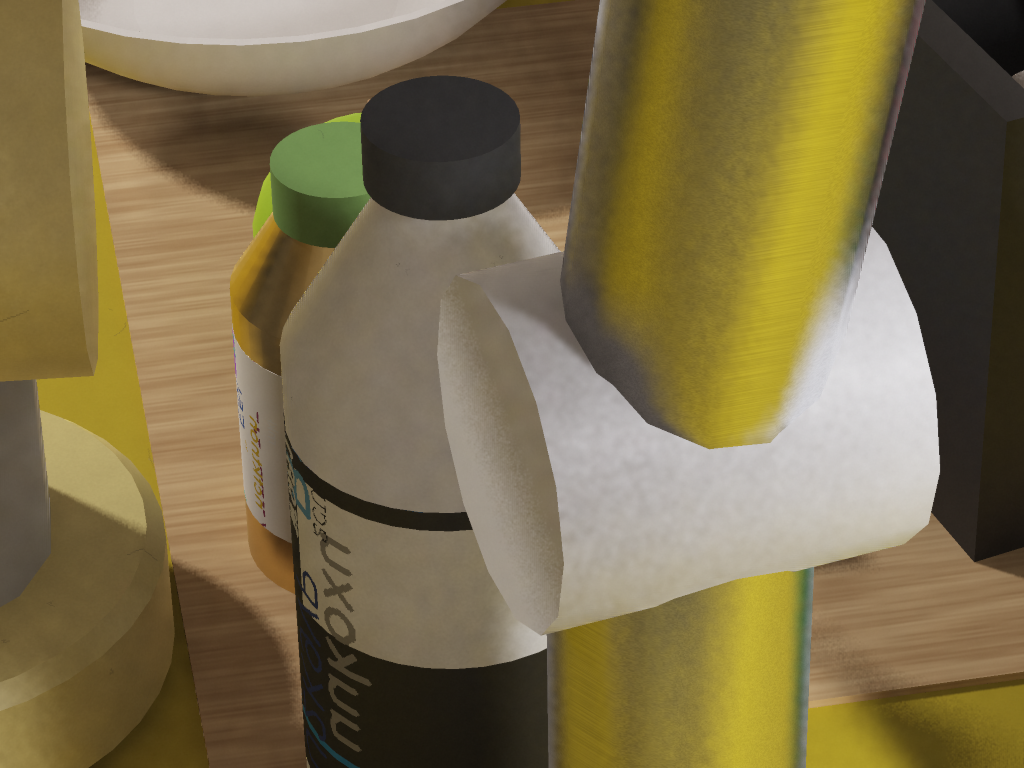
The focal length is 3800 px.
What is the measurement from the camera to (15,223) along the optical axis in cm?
73.5

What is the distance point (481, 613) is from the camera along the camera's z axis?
0.74 metres

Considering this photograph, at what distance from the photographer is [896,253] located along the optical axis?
2.850 feet

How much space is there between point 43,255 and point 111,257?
24.3cm

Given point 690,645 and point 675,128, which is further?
point 690,645

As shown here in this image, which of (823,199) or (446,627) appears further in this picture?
(446,627)

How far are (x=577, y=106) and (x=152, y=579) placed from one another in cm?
25.5

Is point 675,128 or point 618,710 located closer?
point 675,128

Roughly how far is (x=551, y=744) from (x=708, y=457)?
87mm

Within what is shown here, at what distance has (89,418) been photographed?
36.43 inches

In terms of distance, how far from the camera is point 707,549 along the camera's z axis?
1.958ft

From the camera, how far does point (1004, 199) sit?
2.668 ft

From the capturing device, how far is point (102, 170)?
1.01 meters

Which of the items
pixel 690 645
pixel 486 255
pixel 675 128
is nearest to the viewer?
pixel 675 128

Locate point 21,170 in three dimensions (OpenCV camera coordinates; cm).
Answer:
(-9.4, -4.1, 73.2)

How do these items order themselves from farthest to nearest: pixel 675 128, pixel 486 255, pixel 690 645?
pixel 486 255 > pixel 690 645 > pixel 675 128

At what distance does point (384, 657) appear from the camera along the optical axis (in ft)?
2.47

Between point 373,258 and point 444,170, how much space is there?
2.7 cm

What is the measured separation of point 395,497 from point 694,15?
22.7 centimetres

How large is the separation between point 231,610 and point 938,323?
17.3 centimetres

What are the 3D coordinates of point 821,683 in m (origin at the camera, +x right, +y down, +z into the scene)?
(0.068, 0.066, 0.840)

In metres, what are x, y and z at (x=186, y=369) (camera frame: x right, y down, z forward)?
(-0.080, -0.004, 0.937)

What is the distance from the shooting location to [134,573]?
2.699 ft
